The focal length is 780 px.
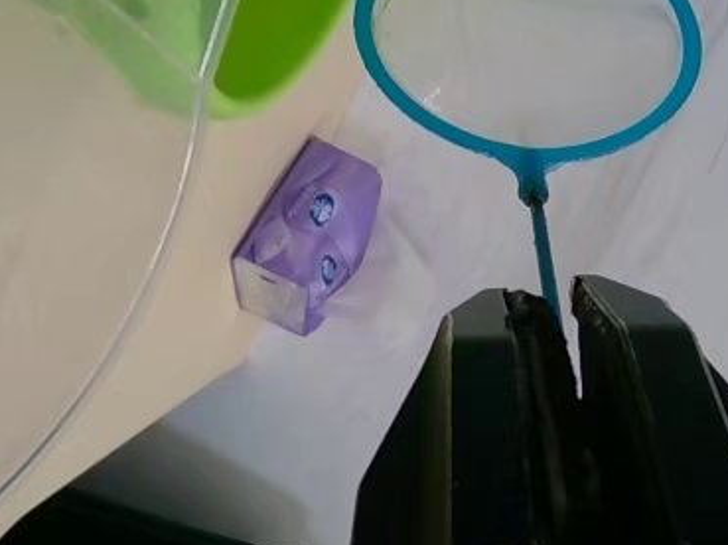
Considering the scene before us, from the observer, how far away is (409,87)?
16.6cm

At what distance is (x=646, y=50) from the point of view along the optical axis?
0.554 feet

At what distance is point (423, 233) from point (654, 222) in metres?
0.201

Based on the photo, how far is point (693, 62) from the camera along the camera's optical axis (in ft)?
0.546

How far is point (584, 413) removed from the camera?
0.232 feet

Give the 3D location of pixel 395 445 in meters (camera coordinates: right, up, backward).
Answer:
(0.003, -0.015, -0.067)

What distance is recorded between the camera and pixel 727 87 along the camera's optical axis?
60.8 cm

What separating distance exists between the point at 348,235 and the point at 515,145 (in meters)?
0.503

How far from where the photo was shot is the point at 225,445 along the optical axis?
0.799 meters

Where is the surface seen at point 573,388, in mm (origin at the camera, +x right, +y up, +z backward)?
(20, -11, -73)

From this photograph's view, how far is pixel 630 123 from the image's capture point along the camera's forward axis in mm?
158

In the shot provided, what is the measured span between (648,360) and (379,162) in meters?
0.633

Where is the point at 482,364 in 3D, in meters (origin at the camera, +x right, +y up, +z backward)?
(0.011, -0.008, -0.069)

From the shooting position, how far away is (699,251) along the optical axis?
61.5cm

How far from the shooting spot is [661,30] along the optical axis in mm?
172

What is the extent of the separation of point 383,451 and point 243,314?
634mm
